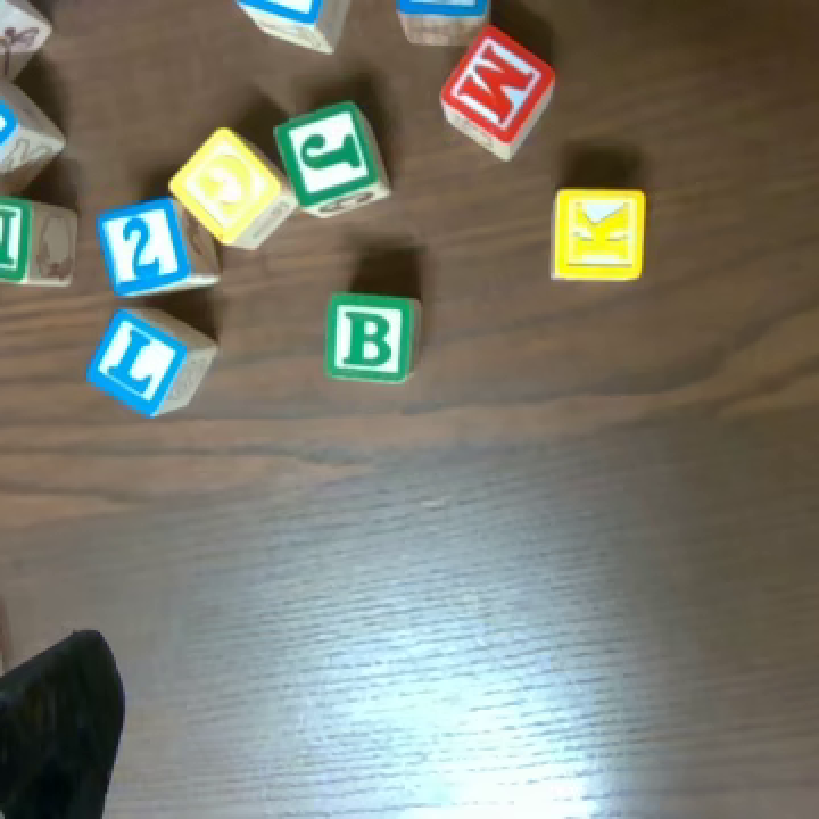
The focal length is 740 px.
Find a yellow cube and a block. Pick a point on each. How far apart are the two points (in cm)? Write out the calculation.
Yellow cube: at (597, 214), depth ~ 25.6 cm
Block: at (501, 83), depth ~ 25.1 cm
Offset across the image ~ 5.5 cm
Depth offset = 25.6 - 25.1 = 0.5 cm
Distance = sqrt(offset across the image**2 + depth offset**2) = sqrt(5.5**2 + 0.5**2) = 5.5 cm
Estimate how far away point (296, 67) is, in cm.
28.3
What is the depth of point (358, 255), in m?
0.292
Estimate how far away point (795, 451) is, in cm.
29.4
